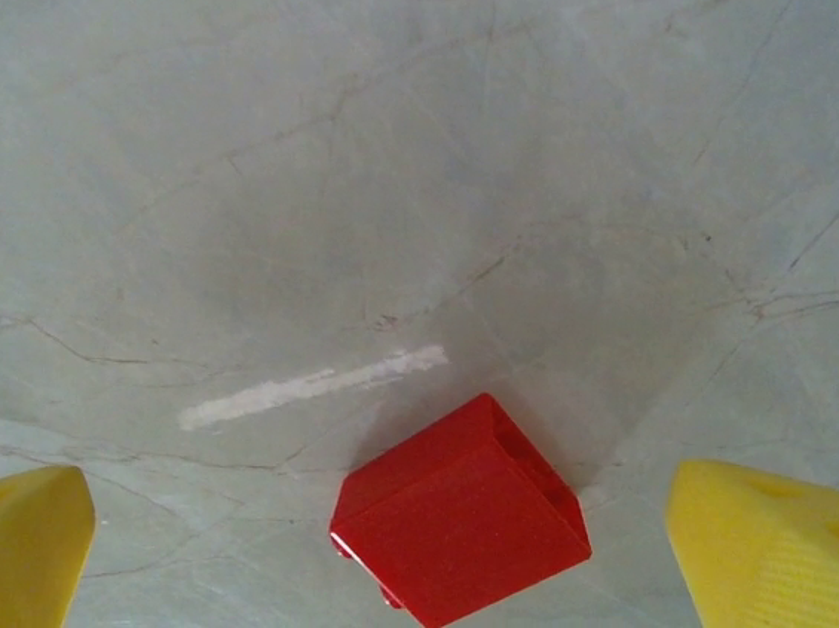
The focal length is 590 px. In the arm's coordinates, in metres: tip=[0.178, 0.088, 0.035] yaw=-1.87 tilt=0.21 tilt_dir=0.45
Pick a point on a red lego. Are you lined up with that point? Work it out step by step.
Red lego: pixel (458, 517)
Where the gripper would land: (394, 408)
Error right in the image ≈ 0.013 m
Error up in the image ≈ -0.015 m
Image right, in the arm's axes = (cos(yaw), sin(yaw)) = (cos(-1.87), sin(-1.87)) = (-0.295, -0.956)
Image up, in the arm's axes = (-sin(yaw), cos(yaw)) = (0.956, -0.295)
Move = error right · image right + error up · image up = 0.013 · (-0.295, -0.956) + (-0.015) · (0.956, -0.295) = (-0.018, -0.008) m
New position = tip + move = (0.178, 0.088) + (-0.018, -0.008) = (0.160, 0.080) m
Length of the move = √((-0.018)² + (-0.008)²) = 0.01970 m
Lined up (within 0.02 m)? 0.01970 < 0.02, so yes
